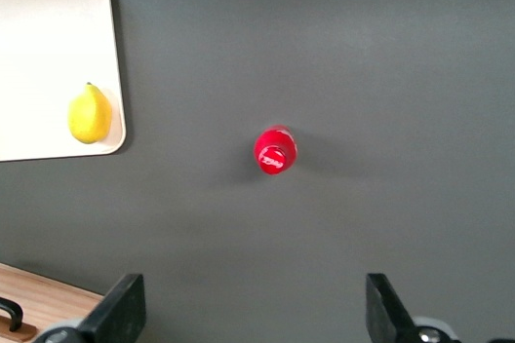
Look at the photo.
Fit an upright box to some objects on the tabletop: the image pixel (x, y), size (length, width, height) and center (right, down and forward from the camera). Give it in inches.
red bottle: [275, 151]; [1.8, 1.8, 6.0]; [1.0, -1.3, 18.7] in

